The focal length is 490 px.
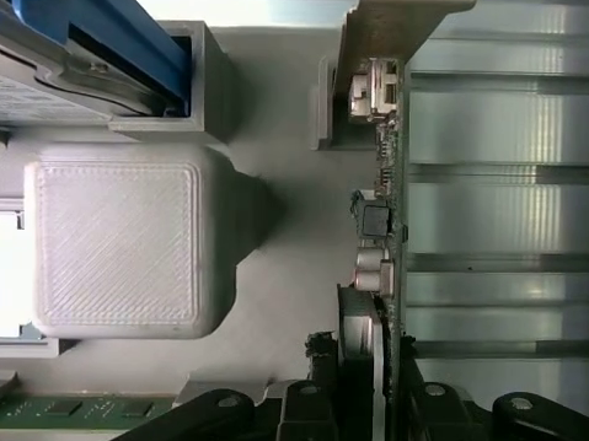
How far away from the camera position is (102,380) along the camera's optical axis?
216mm

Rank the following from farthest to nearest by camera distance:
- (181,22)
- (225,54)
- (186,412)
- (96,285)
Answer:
(225,54)
(181,22)
(186,412)
(96,285)

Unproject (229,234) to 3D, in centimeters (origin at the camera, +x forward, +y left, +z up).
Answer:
(7.6, 1.0, -0.2)

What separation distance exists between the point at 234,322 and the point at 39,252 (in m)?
0.149

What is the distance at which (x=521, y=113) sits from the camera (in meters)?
0.205

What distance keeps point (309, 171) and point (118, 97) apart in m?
0.087

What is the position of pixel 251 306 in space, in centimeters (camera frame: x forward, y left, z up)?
(21.2, 1.8, -3.7)

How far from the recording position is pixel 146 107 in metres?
0.161

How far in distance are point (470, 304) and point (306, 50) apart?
0.434ft

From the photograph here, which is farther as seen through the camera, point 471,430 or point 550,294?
point 550,294

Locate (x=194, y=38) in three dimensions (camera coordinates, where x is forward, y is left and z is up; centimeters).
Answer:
(16.8, 3.4, 6.3)

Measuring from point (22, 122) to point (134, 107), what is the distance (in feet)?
0.228

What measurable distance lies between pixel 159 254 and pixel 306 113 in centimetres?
14.8

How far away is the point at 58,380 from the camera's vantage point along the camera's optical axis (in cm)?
21.7

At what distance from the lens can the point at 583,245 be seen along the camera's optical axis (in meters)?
0.206

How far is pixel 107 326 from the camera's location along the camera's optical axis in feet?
0.230

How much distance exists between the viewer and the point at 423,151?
0.209 meters

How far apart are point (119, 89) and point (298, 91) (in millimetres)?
87

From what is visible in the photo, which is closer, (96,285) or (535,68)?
(96,285)

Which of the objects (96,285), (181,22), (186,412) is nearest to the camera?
(96,285)

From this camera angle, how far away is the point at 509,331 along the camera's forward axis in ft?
0.694

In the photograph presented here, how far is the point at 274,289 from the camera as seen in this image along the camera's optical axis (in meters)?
0.211
